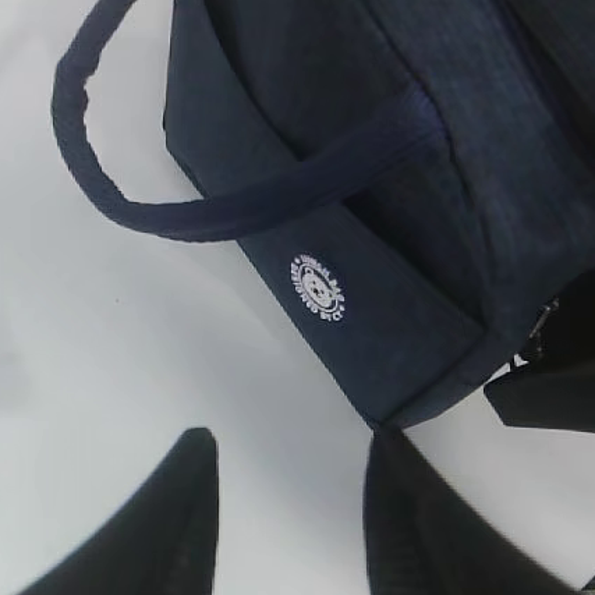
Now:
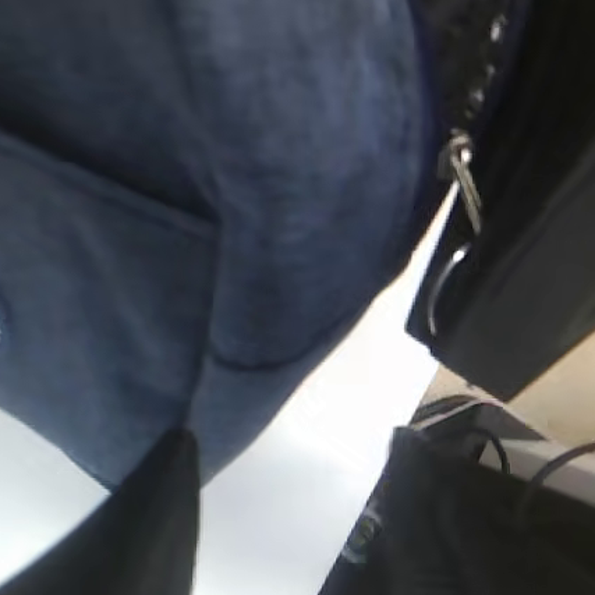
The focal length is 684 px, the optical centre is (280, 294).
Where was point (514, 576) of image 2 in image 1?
on the gripper
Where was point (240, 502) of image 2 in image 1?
hidden
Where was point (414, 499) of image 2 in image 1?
on the gripper
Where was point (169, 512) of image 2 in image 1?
on the gripper
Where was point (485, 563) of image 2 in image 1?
on the gripper
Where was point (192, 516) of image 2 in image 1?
on the gripper
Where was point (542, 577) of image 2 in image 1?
on the gripper
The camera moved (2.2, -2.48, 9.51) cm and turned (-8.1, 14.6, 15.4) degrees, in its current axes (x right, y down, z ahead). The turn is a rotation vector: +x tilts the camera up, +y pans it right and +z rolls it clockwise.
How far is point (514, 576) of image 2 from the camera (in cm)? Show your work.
Same point in image 1: it moves with the camera, so can't triangulate
Depth ≈ 7.4 cm
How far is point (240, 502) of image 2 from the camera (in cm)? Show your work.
Same point in image 1: hidden, so can't triangulate
Depth ≈ 23.6 cm
